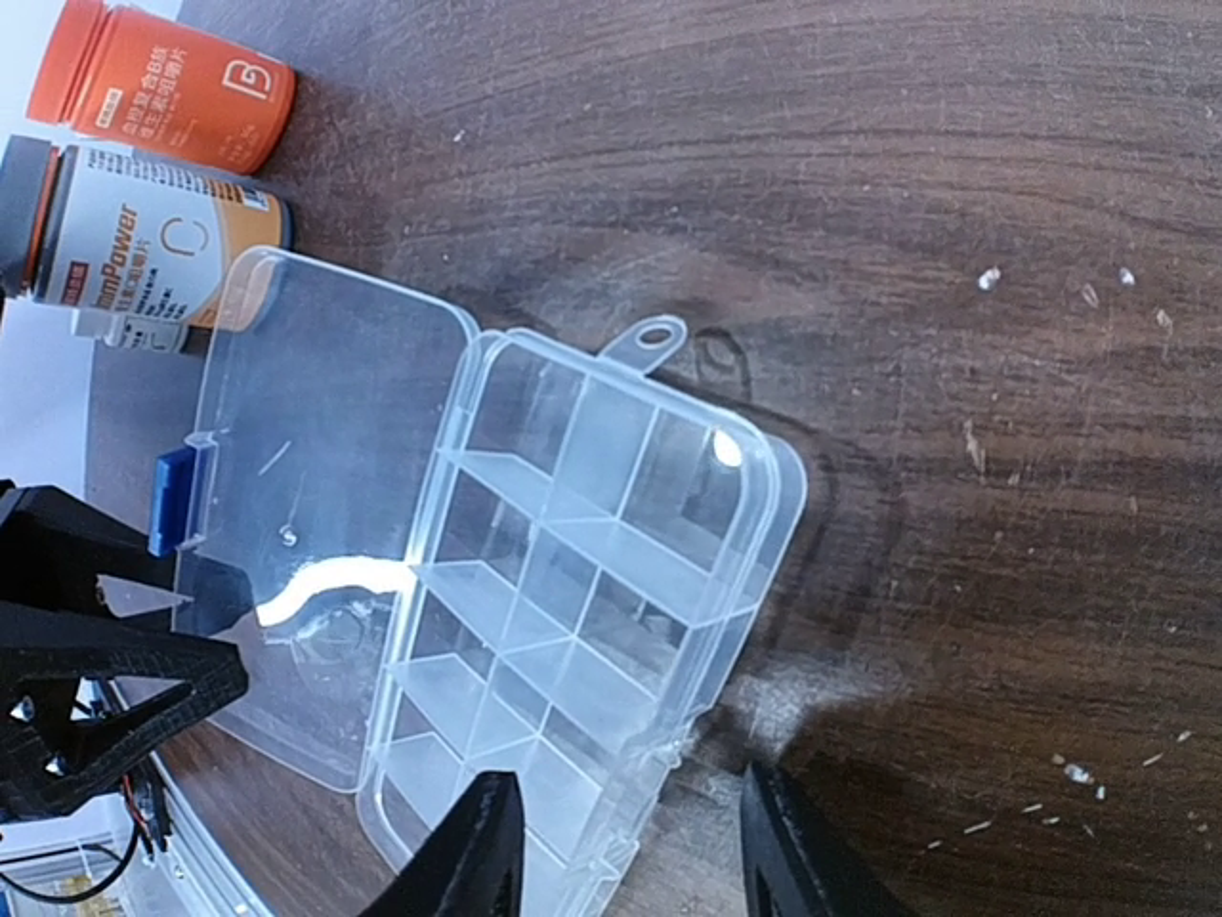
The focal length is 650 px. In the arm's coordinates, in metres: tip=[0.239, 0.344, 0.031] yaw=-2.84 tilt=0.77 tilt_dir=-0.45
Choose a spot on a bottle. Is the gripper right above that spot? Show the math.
Bottle: at (107, 230)
Going straight down, the gripper lands at: (692, 762)
Gap right in the image: about -0.146 m
Gap up in the image: about 0.128 m
Image right, in the arm's axes = (cos(yaw), sin(yaw)) = (cos(-2.84), sin(-2.84)) = (-0.955, -0.297)
Image up, in the arm's axes = (-sin(yaw), cos(yaw)) = (0.297, -0.955)
Move = gap right * image right + gap up * image up = -0.146 * (-0.955, -0.297) + 0.128 * (0.297, -0.955) = (0.177, -0.079) m
Target = tip + move = (0.239, 0.344) + (0.177, -0.079) = (0.416, 0.265) m
Distance to move = sqrt(0.177^2 + (-0.079)^2) = 0.194 m
Lined up (within 0.02 m)? 0.194 >= 0.02, so no
